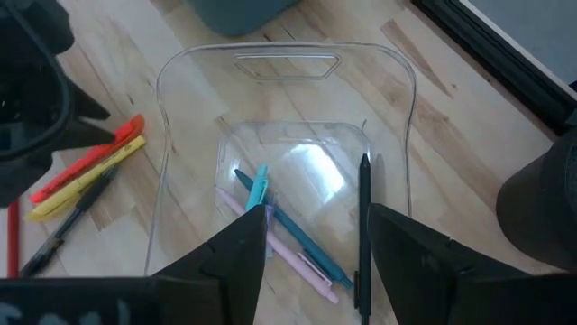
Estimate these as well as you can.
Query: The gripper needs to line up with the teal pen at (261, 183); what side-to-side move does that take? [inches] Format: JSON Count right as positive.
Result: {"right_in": -1.4}
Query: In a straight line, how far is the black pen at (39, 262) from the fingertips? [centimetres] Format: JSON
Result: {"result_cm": 31.0}
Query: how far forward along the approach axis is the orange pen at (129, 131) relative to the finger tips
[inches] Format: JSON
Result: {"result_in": 7.9}
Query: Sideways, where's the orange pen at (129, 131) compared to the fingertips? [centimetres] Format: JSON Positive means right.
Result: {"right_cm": -17.9}
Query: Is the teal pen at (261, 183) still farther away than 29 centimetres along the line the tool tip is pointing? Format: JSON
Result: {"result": false}
